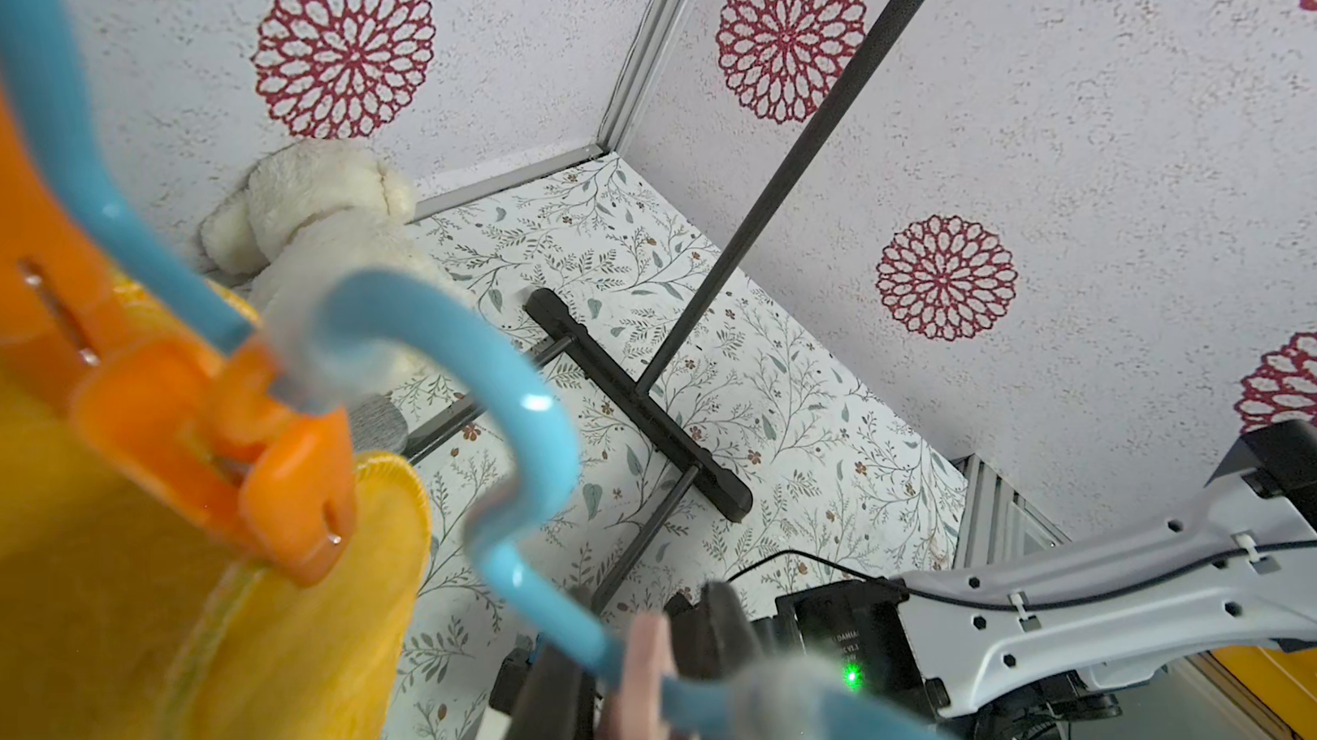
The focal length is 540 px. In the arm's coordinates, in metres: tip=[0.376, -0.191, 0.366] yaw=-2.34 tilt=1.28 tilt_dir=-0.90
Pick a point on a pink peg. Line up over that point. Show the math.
Pink peg: pixel (645, 685)
Going straight down, the gripper lands: below the image
Gap right in the image ≈ -0.009 m
Gap up in the image ≈ -0.015 m, after correcting for the viewing angle (in raw pixels, the point is above the landing spot)
Image right, in the arm's axes = (cos(yaw), sin(yaw)) = (cos(-2.34), sin(-2.34)) = (-0.696, -0.718)
Image up, in the arm's axes = (-sin(yaw), cos(yaw)) = (0.718, -0.696)
Move = gap right × image right + gap up × image up = -0.009 × (-0.696, -0.718) + (-0.015) × (0.718, -0.696) = (-0.005, 0.017) m
Target = tip + move = (0.376, -0.191) + (-0.005, 0.017) = (0.371, -0.174) m
Distance to move = √((-0.005)² + 0.017²) = 0.018 m
Lined up before the move (within 0.02 m)? 0.018 < 0.02, so yes
